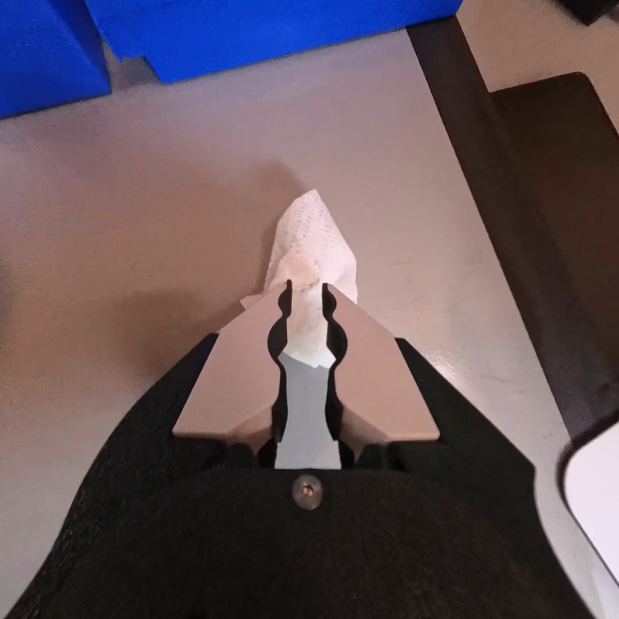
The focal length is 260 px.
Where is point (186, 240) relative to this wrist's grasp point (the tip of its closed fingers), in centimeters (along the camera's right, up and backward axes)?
(-9.4, 3.9, -4.6)

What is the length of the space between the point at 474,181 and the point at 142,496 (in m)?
0.267

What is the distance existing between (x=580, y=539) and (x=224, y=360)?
0.256 m

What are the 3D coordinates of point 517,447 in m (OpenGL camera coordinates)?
(0.141, -0.093, -0.176)

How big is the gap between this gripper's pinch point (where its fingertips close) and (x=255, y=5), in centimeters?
20.4

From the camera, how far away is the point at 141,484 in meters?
0.054

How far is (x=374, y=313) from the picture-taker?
0.191 metres

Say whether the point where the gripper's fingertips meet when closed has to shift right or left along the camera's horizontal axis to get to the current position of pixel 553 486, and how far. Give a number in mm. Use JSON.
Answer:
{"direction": "right", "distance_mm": 162}

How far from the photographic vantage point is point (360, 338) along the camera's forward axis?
0.094 meters

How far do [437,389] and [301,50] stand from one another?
0.288 metres

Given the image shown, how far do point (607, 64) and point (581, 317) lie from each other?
22.9 centimetres

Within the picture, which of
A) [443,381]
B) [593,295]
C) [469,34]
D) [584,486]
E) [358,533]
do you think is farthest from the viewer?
[469,34]

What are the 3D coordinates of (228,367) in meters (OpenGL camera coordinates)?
(-0.025, -0.018, -0.082)

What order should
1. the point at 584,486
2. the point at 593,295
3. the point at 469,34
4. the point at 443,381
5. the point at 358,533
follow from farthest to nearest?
the point at 469,34, the point at 593,295, the point at 584,486, the point at 443,381, the point at 358,533

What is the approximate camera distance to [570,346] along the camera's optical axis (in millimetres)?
188

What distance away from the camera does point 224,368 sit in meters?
0.081

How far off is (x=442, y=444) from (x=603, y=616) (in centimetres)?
24.1

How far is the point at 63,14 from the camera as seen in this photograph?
17.0 cm

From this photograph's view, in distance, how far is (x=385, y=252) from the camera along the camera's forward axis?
0.198 metres

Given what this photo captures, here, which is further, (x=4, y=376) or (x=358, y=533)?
(x=4, y=376)

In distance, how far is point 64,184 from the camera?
0.673 feet

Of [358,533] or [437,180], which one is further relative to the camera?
[437,180]

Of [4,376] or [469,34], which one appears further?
[469,34]

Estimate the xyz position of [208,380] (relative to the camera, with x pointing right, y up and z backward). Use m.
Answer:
(-0.030, -0.021, -0.077)

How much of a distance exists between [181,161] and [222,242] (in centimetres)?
7.9

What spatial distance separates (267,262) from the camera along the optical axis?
197 mm

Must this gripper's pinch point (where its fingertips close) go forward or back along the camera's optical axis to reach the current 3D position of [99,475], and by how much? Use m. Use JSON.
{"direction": "back", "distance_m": 0.098}
